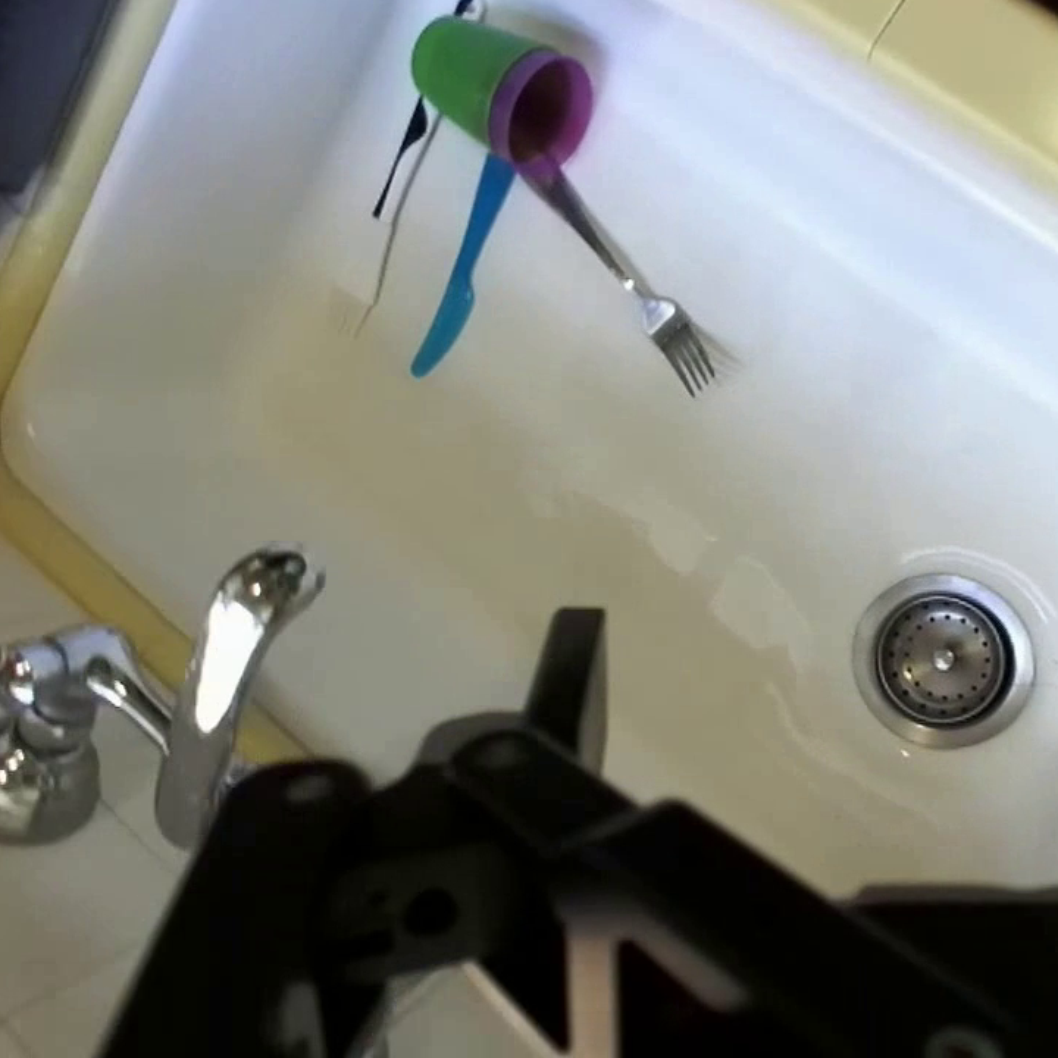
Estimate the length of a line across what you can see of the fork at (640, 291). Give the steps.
Physical size ≈ 18.7 cm
Opposite edges: (538, 157), (709, 382)
Size in the image = √((709 - 538)² + (382 - 157)²) = 283 px
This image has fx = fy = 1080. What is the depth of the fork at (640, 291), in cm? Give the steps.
Distance from the camera = focal length · physical size / size in the image = 1080 · 18.7 / 283 = 71.4 cm
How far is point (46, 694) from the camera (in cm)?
47.9
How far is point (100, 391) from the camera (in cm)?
72.7
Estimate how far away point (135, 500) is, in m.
0.716
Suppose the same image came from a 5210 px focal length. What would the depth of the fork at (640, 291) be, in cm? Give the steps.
Distance from the camera = focal length · physical size / size in the image = 5210 · 18.7 / 283 = 344.3 cm
